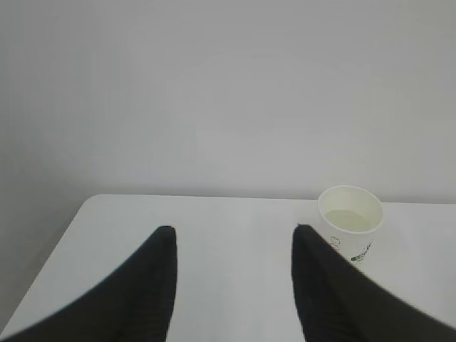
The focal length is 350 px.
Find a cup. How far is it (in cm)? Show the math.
Pixel: (350, 210)
Endpoints: (318, 207), (374, 234)
Size in pixels = √((374 − 318)² + (234 − 207)²) = 62 px
Actual size ≈ 8.1 cm
Distance = focal length × actual size / size in pixels = 350 × 8.1 / 62 = 45.7 cm
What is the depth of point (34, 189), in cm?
65.5
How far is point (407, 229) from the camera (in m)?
0.567
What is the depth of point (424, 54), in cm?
48.0
